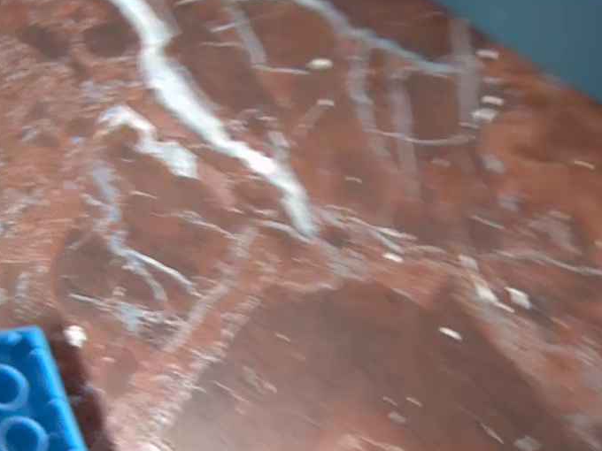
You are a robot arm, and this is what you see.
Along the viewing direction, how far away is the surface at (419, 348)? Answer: Looks like 7.5 in.
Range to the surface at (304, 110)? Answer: The surface at (304, 110) sits about 8.6 in away.
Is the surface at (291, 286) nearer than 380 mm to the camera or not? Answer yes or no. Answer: yes
